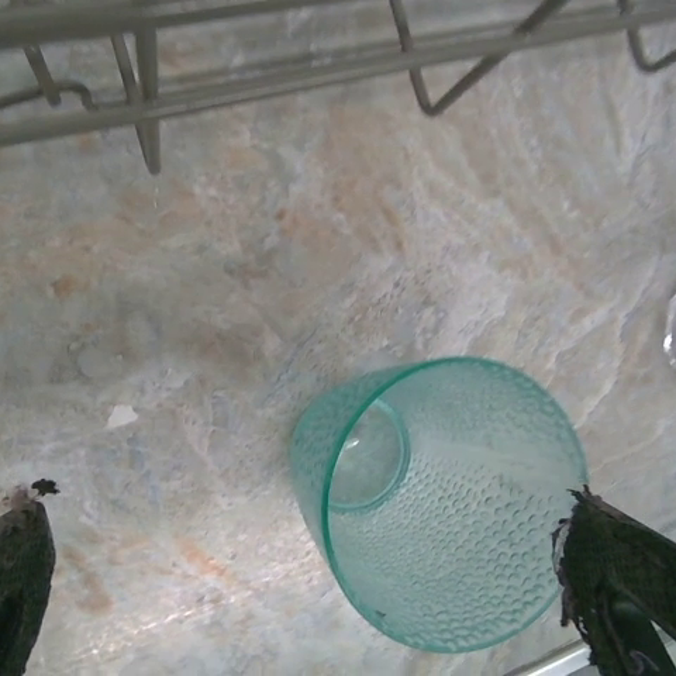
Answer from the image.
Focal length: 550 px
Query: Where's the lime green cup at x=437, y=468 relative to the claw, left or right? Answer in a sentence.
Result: In the photo, the lime green cup at x=437, y=468 is found to the right of the gripper.
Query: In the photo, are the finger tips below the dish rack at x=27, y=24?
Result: Yes.
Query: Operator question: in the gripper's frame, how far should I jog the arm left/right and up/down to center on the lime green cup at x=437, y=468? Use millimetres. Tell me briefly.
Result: The gripper should go 53 mm right and 77 mm down.
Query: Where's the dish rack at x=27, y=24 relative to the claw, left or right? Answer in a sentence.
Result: In the photo, the dish rack at x=27, y=24 is found to the left of the gripper.
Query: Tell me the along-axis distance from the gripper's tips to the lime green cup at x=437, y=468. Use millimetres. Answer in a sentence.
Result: Along the tool axis, the lime green cup at x=437, y=468 sits beyond the tool tip by 107 mm.
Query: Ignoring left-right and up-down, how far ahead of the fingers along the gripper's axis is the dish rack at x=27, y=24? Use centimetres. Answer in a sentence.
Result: Measured along the approach axis, the fingertips are short of the dish rack at x=27, y=24 by 18 cm.
